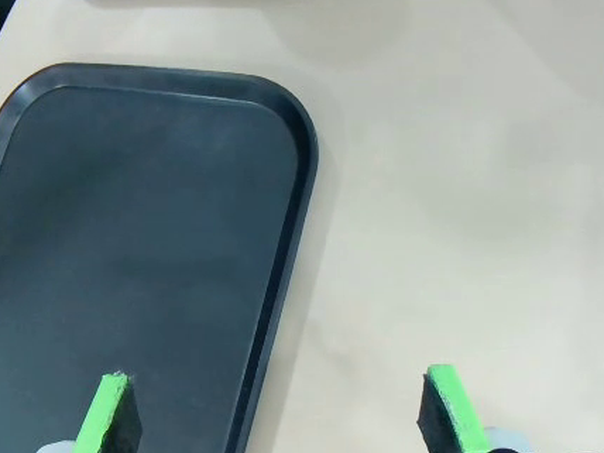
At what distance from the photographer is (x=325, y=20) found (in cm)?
34.0

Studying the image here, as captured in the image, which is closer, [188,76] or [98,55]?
[188,76]

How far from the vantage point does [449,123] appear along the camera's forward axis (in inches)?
12.09

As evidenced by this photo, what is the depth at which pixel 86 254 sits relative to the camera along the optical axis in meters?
0.324

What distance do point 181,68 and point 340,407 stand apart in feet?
0.834

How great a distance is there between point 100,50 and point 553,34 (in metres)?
0.341

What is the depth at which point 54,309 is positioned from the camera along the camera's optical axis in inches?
12.55

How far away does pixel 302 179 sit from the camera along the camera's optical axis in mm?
305

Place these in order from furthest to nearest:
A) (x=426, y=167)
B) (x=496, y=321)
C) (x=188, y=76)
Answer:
(x=188, y=76) → (x=426, y=167) → (x=496, y=321)

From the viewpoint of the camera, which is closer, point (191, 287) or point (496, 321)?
point (496, 321)

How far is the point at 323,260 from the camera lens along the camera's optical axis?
300 millimetres

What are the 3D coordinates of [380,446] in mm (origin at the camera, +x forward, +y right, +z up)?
(269, 45, -124)

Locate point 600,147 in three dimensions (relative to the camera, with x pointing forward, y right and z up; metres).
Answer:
(0.287, 0.192, 0.052)

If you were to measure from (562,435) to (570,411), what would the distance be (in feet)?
0.048

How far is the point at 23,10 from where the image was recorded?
0.404 m

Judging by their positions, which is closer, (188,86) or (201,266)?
(201,266)

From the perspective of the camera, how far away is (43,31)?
0.390 metres

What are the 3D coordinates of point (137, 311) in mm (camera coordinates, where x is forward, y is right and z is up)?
(308, -104, -53)

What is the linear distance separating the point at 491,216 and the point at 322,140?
114 millimetres

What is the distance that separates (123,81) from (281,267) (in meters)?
0.184

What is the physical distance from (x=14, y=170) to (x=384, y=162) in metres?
0.278

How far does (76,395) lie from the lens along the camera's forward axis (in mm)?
301

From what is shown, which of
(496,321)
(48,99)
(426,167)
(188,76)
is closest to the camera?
(496,321)
